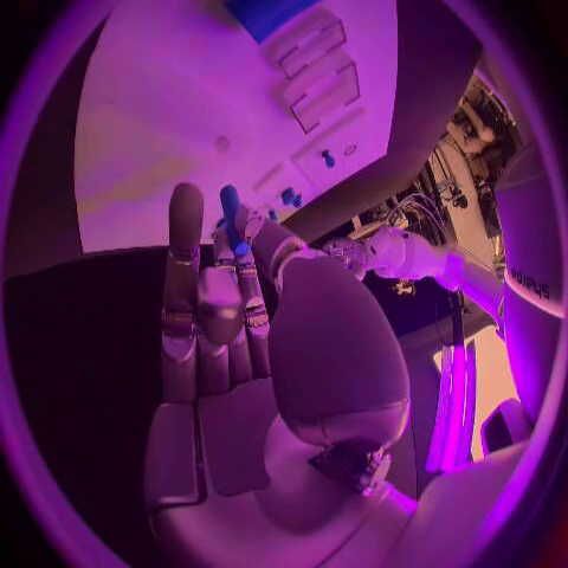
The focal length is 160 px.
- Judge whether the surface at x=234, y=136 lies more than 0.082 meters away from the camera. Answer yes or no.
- Yes.
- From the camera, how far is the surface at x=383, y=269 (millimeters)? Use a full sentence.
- From the lens, the surface at x=383, y=269 is about 378 millimeters away.
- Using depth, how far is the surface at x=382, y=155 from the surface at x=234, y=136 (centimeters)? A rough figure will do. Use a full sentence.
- The distance of the surface at x=382, y=155 from the surface at x=234, y=136 is about 30 centimeters.
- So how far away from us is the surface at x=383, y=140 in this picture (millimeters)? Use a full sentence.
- Measured from the camera, the surface at x=383, y=140 is 202 millimeters away.
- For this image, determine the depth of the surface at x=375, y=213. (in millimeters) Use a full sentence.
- Along the camera's viewing axis, the surface at x=375, y=213 is 1439 millimeters out.
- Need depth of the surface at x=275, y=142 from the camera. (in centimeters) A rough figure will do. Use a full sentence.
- From the lens, the surface at x=275, y=142 is about 16 centimeters away.
